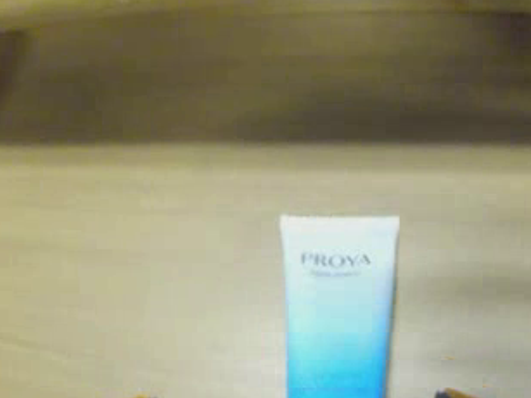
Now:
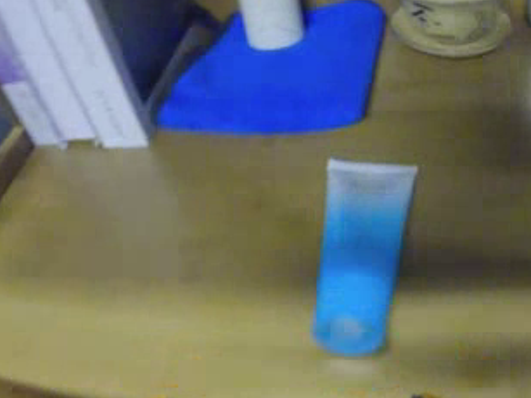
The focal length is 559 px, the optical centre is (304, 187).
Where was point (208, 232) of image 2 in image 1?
out of view
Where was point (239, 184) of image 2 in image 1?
out of view
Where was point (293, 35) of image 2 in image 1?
out of view
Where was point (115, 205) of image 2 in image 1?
out of view
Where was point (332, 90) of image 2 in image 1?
out of view
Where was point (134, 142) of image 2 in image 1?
out of view
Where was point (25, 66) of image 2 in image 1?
out of view
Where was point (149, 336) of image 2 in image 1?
out of view
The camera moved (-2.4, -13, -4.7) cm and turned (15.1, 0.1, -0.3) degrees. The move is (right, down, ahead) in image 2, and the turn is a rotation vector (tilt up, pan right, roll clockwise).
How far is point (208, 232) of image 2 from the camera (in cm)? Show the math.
Match in image 1: out of view, so can't triangulate
Depth: about 28.8 cm
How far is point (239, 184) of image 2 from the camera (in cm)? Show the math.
Match in image 1: out of view, so can't triangulate
Depth: about 31.3 cm
